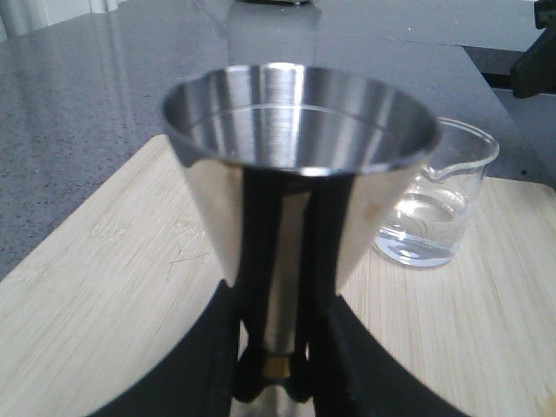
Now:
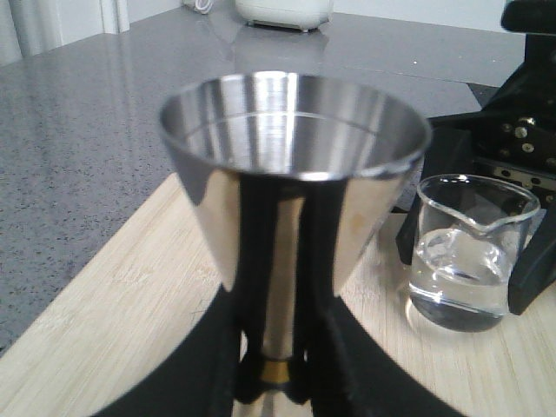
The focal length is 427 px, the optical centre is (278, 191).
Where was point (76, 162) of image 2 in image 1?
[58, 132]
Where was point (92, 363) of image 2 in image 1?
[65, 311]
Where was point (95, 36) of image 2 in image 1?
[83, 16]
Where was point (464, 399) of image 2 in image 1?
[449, 333]
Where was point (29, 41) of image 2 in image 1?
[14, 22]
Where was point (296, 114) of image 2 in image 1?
moved
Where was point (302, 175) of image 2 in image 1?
moved
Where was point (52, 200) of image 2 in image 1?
[33, 167]
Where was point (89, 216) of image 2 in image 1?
[71, 181]
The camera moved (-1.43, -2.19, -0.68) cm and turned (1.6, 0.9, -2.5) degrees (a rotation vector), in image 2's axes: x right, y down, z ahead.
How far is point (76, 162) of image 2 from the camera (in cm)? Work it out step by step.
In image 1: (58, 132)
Lens distortion: small
With the camera's turn undone = (58, 132) rotated by (-1.6, -0.9, 2.5) degrees = (53, 134)
Shift in y = 134 - 162 = -28 px
Pixels from centre = 134 - 191 = -57 px
Depth = (focal length × move down - pixels from centre × move ahead) / shift = (427 × (-2.19) - (-57) × (-0.68)) / (-28) = (-935.13 - 38.76) / (-28) = -973.89 / (-28) = 34.8 cm
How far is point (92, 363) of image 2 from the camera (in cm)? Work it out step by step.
In image 1: (65, 311)
Lens distortion: small
With the camera's turn undone = (65, 311) rotated by (-1.6, -0.9, 2.5) degrees = (49, 315)
Shift in y = 315 - 363 = -48 px
Pixels from centre = 315 - 191 = 124 px
Depth = (focal length × move down - pixels from centre × move ahead) / shift = (427 × (-2.19) - 124 × (-0.68)) / (-48) = (-935.13 - (-84.32)) / (-48) = -850.81 / (-48) = 17.7 cm
